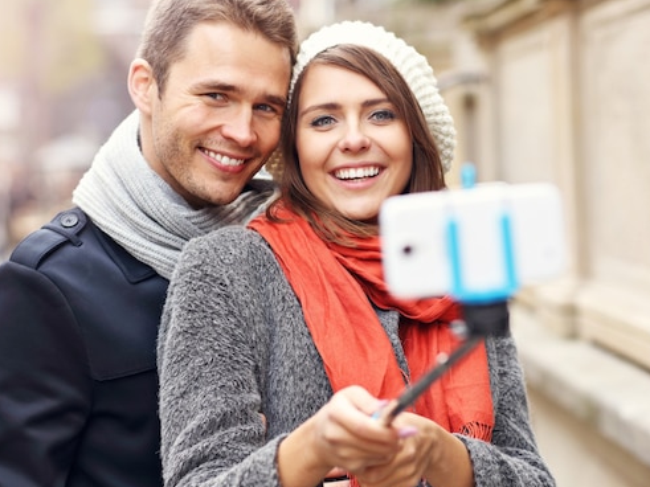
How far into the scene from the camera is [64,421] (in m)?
2.04

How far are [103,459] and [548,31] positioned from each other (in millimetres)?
4097

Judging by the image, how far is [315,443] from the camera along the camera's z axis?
1.55 meters

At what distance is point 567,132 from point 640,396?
185 centimetres

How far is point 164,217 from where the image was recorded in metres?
2.24

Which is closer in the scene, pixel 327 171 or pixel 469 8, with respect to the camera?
pixel 327 171

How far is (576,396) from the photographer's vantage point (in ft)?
13.9

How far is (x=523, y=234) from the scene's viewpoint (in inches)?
47.1

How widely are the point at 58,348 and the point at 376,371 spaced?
2.29 feet

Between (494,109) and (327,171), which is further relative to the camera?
(494,109)

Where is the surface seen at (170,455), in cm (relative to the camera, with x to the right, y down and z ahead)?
(-29, 39, 177)

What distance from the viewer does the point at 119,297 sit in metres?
2.16

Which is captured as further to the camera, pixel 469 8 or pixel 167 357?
pixel 469 8

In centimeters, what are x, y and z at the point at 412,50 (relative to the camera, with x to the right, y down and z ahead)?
(20, -44, 220)

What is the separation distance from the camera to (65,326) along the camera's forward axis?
2065 mm

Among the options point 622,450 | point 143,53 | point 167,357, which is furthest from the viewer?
point 622,450

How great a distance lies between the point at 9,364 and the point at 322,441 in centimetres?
84

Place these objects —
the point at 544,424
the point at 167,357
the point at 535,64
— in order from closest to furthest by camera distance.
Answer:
the point at 167,357, the point at 544,424, the point at 535,64

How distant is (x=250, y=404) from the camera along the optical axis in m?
1.79

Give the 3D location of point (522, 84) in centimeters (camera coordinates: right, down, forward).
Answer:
(130, -105, 632)

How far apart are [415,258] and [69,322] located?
1.11m

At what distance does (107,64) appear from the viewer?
27.1m

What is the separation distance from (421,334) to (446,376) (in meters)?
0.12
